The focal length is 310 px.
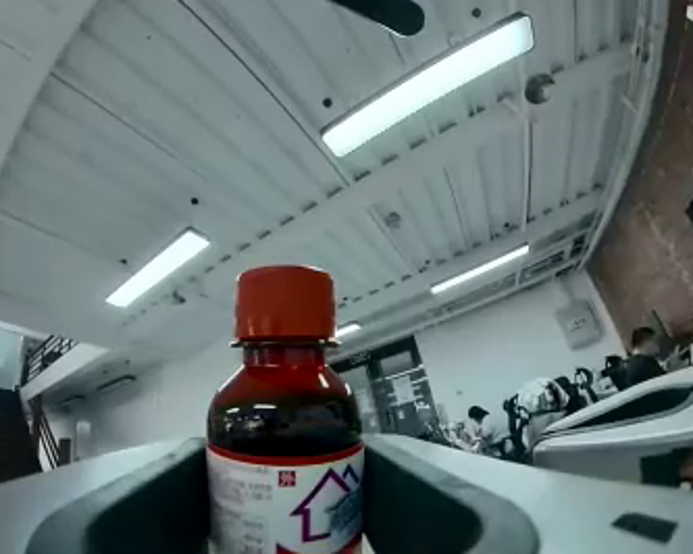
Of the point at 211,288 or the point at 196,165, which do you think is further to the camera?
the point at 211,288

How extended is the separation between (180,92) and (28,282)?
8.005ft

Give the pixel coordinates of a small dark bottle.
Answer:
(284, 465)

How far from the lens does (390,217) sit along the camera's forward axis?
2800 millimetres

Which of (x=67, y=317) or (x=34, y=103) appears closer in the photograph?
(x=34, y=103)

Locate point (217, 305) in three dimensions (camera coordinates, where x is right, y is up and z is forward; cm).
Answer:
(-138.8, -30.4, 321.0)

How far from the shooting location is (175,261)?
187.6 centimetres

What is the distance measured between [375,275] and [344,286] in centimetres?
38.2

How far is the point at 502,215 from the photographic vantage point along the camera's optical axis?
3250 millimetres

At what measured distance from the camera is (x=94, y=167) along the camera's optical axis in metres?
1.489

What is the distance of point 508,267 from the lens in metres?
4.206

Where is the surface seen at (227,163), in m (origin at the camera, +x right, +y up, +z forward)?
(-0.727, 0.728, 1.835)

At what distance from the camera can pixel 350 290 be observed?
12.683 ft

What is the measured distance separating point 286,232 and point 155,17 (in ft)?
5.561

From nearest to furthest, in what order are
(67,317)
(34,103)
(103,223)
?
1. (34,103)
2. (103,223)
3. (67,317)

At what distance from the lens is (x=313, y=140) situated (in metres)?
1.887

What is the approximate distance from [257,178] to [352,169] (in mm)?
676

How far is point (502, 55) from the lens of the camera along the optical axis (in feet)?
4.218
